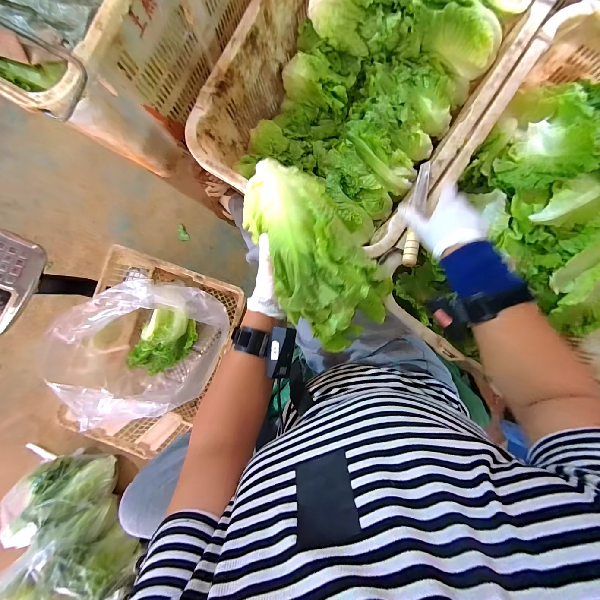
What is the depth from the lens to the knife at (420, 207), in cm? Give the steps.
Opposite edges: (423, 163), (408, 267)
True size parallel to the image plane ≈ 19.6 cm
Apparent size = sqrt((423 - 408)^2 + (267 - 163)^2) = 105 px
Focal length ≈ 280 px
Depth = focal length * true size / apparent size = 280 * 19.6 / 105 = 52.3 cm
